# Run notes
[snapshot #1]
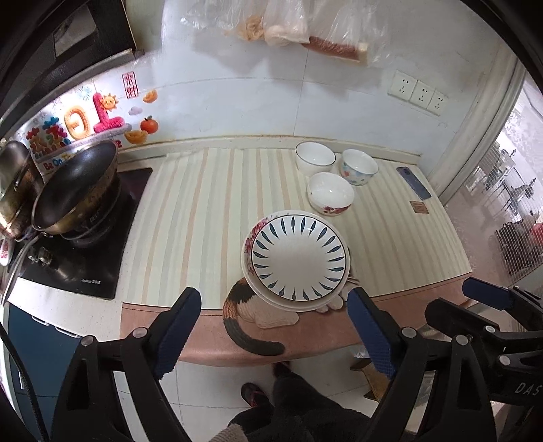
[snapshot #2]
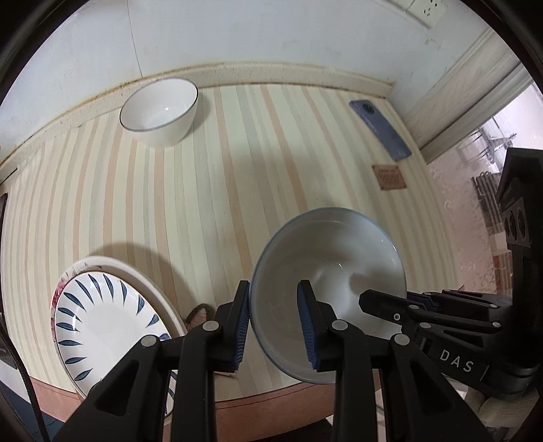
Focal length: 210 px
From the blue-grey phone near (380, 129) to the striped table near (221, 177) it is 329 millimetres.
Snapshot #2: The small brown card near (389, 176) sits 319 millimetres from the camera.
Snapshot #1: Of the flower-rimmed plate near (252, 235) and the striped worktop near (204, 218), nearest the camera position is the flower-rimmed plate.
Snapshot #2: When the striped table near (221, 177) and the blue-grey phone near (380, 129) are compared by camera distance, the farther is the blue-grey phone.
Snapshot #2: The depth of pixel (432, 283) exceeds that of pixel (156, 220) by 56 millimetres.
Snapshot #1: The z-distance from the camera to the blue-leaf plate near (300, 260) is 411 millimetres.
